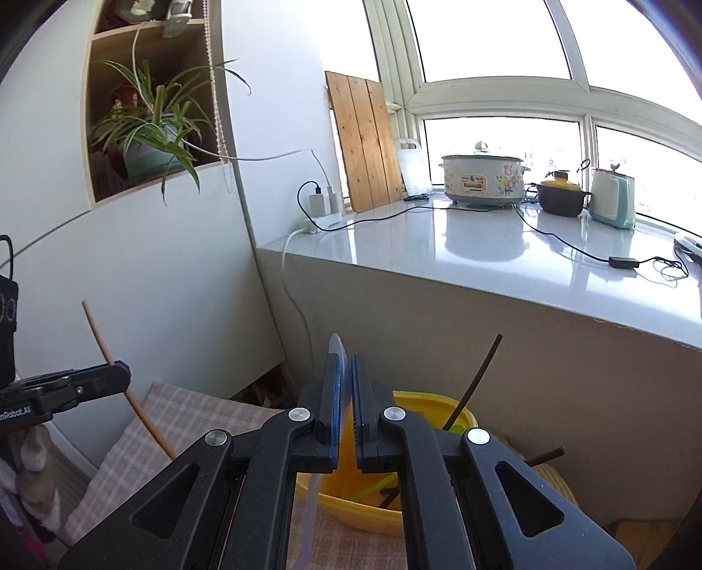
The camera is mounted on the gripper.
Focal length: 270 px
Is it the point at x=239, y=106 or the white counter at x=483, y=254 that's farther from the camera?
the point at x=239, y=106
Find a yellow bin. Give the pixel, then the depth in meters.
x=439, y=401, 0.21 m
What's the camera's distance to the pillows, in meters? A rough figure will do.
I don't see any pillows in this image.
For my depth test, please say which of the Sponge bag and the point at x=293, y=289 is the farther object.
I can't find the Sponge bag in this picture.
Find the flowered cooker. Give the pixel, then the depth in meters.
x=483, y=180, 0.60 m
